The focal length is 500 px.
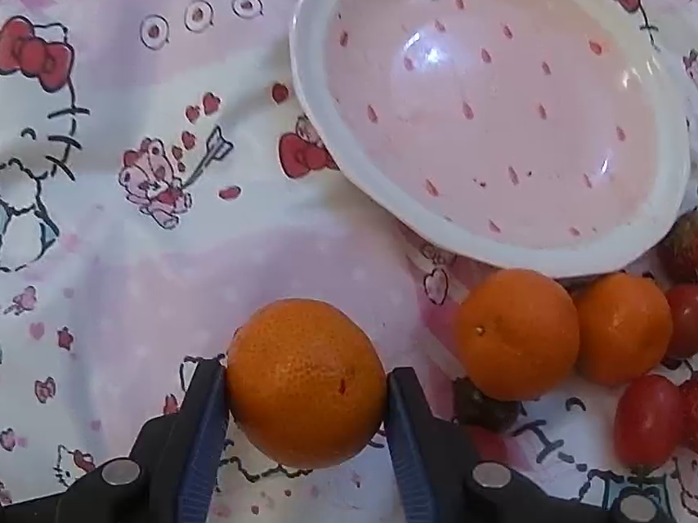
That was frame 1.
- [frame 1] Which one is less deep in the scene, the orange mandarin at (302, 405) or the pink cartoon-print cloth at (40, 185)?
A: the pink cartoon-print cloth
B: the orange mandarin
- B
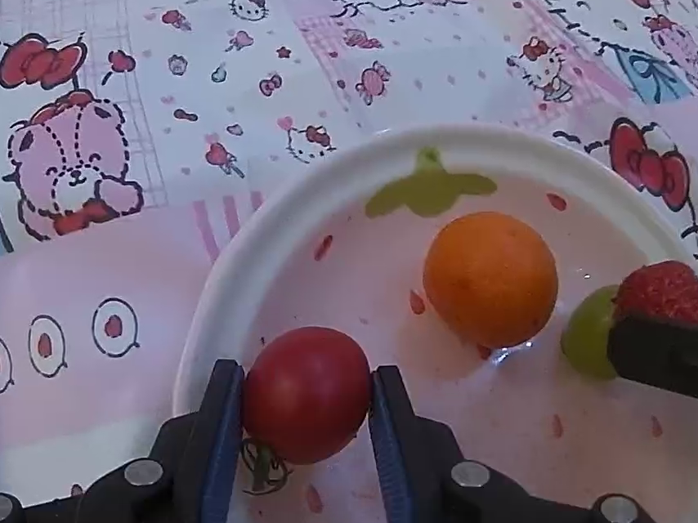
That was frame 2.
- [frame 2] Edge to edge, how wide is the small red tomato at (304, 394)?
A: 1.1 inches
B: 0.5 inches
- A
